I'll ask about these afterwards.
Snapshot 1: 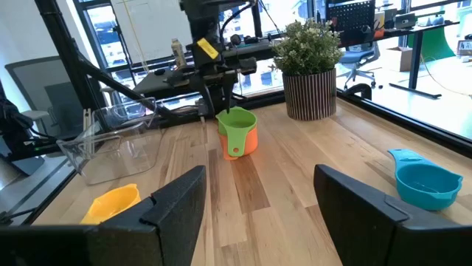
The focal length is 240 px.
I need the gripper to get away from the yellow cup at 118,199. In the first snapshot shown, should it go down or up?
up
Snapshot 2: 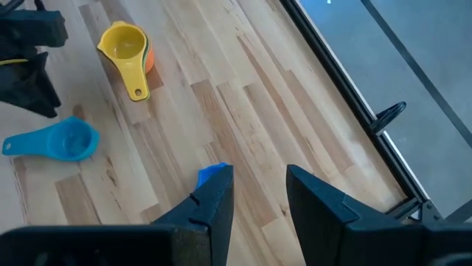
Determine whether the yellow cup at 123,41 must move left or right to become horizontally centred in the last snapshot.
right
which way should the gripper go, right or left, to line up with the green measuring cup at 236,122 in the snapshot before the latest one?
left
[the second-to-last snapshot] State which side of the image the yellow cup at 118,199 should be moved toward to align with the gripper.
right
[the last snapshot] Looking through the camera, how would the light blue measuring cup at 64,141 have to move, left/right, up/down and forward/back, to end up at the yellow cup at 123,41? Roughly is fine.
right by 75 millimeters, then up by 178 millimeters, then forward by 42 millimeters
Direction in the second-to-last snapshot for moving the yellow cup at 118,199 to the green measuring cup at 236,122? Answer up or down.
up
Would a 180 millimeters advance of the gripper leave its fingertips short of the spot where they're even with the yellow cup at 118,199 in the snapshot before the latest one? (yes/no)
yes
